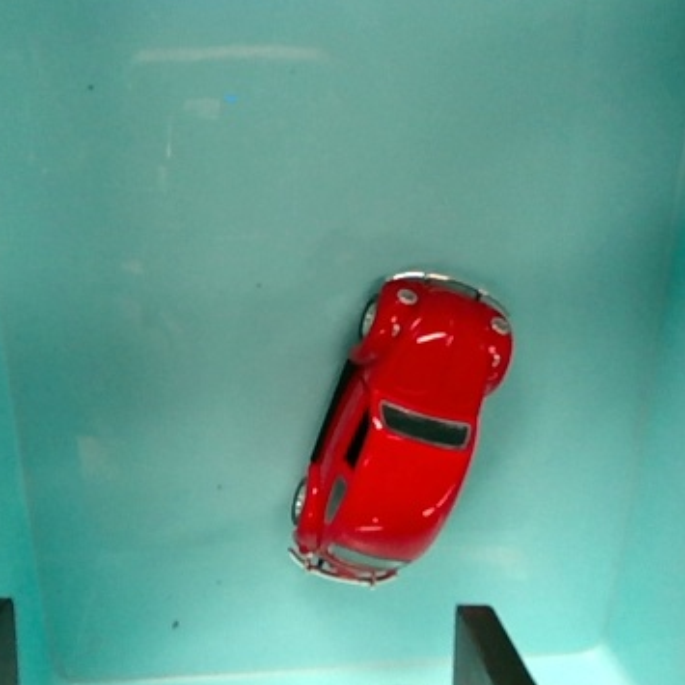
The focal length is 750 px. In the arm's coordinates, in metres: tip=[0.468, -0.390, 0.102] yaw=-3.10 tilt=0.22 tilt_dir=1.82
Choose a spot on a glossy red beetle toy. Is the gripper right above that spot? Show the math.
Glossy red beetle toy: pixel (433, 352)
Going straight down, the gripper lands at: (242, 425)
Gap right in the picture ≈ 0.059 m
Gap up in the picture ≈ 0.033 m
Picture right, in the arm's axes = (cos(yaw), sin(yaw)) = (cos(-3.10), sin(-3.10)) = (-0.999, -0.042)
Picture up, in the arm's axes = (-sin(yaw), cos(yaw)) = (0.042, -0.999)
Move = gap right × picture right + gap up × picture up = 0.059 × (-0.999, -0.042) + 0.033 × (0.042, -0.999) = (-0.058, -0.035) m
Target = tip + move = (0.468, -0.390) + (-0.058, -0.035) = (0.410, -0.425) m
Distance to move = √((-0.058)² + (-0.035)²) = 0.068 m
Lined up (within 0.02 m)? 0.068 ≥ 0.02, so no
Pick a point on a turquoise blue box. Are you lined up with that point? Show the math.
Turquoise blue box: pixel (68, 159)
Going straight down, the gripper lands at: (242, 425)
Gap right in the picture ≈ -0.049 m
Gap up in the picture ≈ 0.090 m
Picture right, in the arm's axes = (cos(yaw), sin(yaw)) = (cos(-3.10), sin(-3.10)) = (-0.999, -0.042)
Picture up, in the arm's axes = (-sin(yaw), cos(yaw)) = (0.042, -0.999)
Move = gap right × picture right + gap up × picture up = -0.049 × (-0.999, -0.042) + 0.090 × (0.042, -0.999) = (0.053, -0.088) m
Target = tip + move = (0.468, -0.390) + (0.053, -0.088) = (0.521, -0.478) m
Distance to move = √(0.053² + (-0.088)²) = 0.103 m
Lined up (within 0.02 m)? 0.103 ≥ 0.02, so no
